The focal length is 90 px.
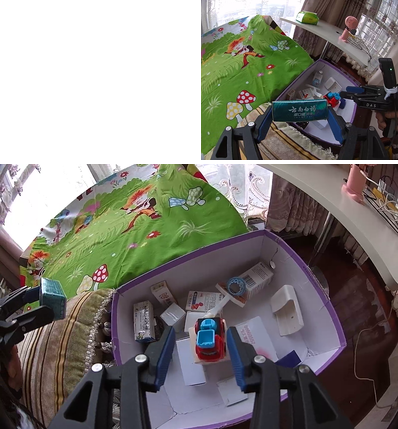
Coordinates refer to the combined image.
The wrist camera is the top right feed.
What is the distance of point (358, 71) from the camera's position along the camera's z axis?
1336mm

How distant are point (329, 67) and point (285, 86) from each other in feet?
0.816

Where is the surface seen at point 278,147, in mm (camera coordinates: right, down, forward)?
(-33, 109, 105)

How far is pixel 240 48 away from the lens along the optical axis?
0.355 metres

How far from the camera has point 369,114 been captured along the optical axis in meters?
0.928

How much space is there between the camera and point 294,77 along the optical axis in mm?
305

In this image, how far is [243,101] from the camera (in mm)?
211

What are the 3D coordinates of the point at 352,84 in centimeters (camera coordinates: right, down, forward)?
(26.2, 2.0, 36.9)

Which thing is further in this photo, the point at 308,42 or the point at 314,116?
the point at 308,42

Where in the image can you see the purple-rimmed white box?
(355,107)

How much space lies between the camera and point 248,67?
291 mm

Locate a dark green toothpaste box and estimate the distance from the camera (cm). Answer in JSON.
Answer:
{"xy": [299, 110], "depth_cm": 9.8}

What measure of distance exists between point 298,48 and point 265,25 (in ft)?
0.708

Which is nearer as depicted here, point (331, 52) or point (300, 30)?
point (300, 30)

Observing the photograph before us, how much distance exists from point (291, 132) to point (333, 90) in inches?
13.68

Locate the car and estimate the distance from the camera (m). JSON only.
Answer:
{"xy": [332, 99], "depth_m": 0.259}

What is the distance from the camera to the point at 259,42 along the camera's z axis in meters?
0.351

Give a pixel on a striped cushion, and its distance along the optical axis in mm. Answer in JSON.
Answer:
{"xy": [287, 141], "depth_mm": 123}

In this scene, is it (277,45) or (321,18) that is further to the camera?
(321,18)

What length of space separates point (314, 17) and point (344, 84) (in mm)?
494

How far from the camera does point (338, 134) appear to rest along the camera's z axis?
6.6 cm
